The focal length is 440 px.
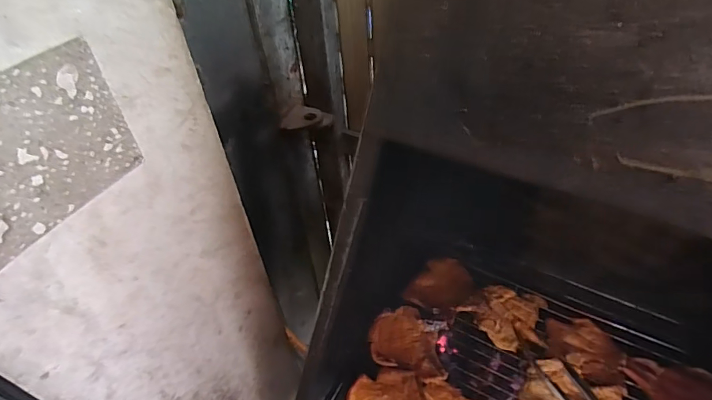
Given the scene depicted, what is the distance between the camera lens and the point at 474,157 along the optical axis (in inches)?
9.02

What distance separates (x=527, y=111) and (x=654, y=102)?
48 millimetres

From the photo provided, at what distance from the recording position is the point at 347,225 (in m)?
0.32

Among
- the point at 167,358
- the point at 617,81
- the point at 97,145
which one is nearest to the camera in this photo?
the point at 617,81

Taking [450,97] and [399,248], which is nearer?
[450,97]

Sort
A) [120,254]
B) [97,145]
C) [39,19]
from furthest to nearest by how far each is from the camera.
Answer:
1. [120,254]
2. [97,145]
3. [39,19]

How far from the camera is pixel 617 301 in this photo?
28.51 inches

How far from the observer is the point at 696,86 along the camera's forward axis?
0.16 metres

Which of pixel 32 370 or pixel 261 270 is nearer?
pixel 32 370

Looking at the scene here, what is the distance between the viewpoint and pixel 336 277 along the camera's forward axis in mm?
359

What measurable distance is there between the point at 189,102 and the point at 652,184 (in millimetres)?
321

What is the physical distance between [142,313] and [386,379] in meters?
0.39

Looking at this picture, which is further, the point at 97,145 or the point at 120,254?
the point at 120,254

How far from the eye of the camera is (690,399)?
24.13 inches

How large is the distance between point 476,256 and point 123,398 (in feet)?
1.94

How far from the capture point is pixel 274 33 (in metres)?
0.64

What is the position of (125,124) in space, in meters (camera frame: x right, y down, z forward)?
(-0.164, -0.054, 0.312)

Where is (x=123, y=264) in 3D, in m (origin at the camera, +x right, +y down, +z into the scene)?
(-0.188, 0.052, 0.354)

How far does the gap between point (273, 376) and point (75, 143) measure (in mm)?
529

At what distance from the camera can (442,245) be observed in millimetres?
791

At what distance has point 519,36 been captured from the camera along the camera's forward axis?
183 mm

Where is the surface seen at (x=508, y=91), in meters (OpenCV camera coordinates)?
(0.069, -0.049, 0.200)

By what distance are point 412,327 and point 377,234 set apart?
0.16 metres
